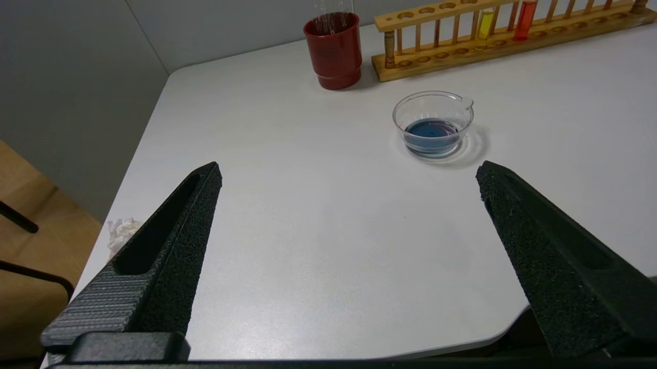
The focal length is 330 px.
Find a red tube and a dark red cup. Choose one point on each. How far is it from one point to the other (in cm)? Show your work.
Red tube: at (523, 23), depth ≈ 46.8 cm
Dark red cup: at (334, 47), depth ≈ 45.9 cm
Difference across the image ≈ 27.4 cm
Depth difference = 46.8 - 45.9 = 0.9 cm
Straight-line distance = √(difference across the image² + depth difference²) = √(27.4² + 0.9²) = 27.4 cm
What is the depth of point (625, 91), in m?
0.392
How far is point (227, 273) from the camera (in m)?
0.326
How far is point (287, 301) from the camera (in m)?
0.295
